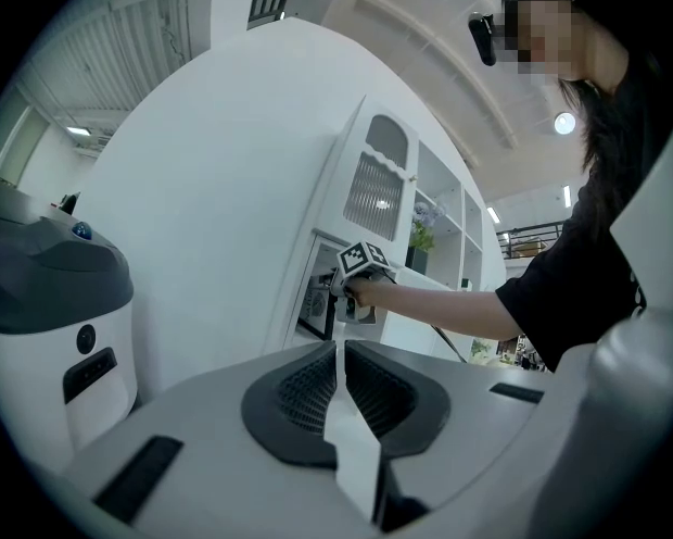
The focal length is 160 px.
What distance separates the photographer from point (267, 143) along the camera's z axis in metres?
0.586

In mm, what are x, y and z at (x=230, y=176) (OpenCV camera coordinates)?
(-421, -365, 529)

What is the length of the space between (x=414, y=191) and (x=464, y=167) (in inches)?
66.36

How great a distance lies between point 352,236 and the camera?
41.8 centimetres

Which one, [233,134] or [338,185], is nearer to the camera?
[338,185]

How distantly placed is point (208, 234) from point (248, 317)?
0.336 metres

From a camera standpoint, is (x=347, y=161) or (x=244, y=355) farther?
(x=244, y=355)

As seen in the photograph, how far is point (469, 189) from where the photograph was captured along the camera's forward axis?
1.368 metres

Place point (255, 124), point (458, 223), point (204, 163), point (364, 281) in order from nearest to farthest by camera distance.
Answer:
point (364, 281), point (204, 163), point (255, 124), point (458, 223)

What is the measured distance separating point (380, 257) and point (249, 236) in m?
0.483

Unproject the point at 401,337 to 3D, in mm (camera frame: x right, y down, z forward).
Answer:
(346, 368, 816)

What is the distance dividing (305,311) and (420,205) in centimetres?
53.6

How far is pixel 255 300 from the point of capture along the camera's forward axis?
55.9 centimetres

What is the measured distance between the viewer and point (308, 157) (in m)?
0.659

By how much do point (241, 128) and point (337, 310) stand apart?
34.01 inches

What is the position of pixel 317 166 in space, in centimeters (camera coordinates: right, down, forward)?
(-8.9, -47.3, 67.5)

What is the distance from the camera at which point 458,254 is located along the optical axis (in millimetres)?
698

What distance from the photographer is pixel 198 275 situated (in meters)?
0.481

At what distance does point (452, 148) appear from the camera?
1.319 m

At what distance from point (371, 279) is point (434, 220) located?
0.407m

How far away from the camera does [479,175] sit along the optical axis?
140.52 inches

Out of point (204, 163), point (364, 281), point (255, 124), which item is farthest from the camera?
point (255, 124)

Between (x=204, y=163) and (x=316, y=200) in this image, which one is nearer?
(x=316, y=200)
